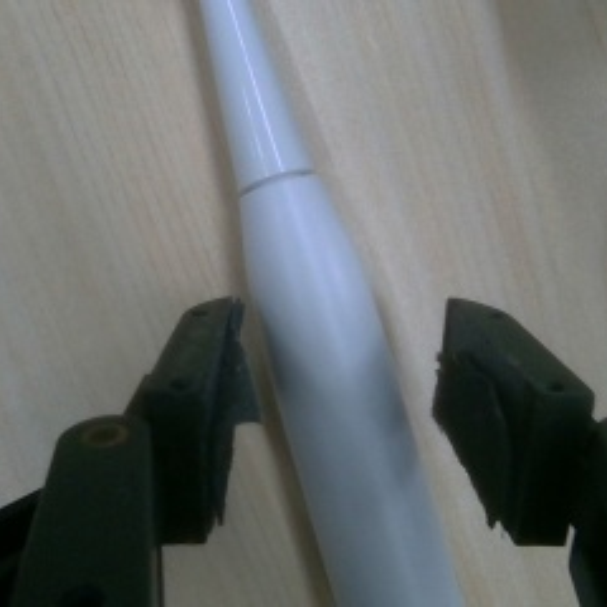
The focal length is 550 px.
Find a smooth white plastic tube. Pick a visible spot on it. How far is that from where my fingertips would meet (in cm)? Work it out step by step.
Where the fingertips would meet: at (333, 345), depth ≈ 11.2 cm
Smooth white plastic tube: at (337, 388), depth ≈ 10.7 cm
Forward = object depth - fingertip depth = 10.7 - 11.2 = -0.5 cm
Right of the fingertips ≈ 0.0 cm
Down from the fingertips ≈ 0.8 cm
Distance = sqrt(forward^2 + right^2 + down^2) = sqrt((-0.5)^2 + 0.0^2 + 0.8^2) = 0.9 cm
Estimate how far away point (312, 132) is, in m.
0.125
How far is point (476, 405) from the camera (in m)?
0.082
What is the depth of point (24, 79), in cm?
11.7
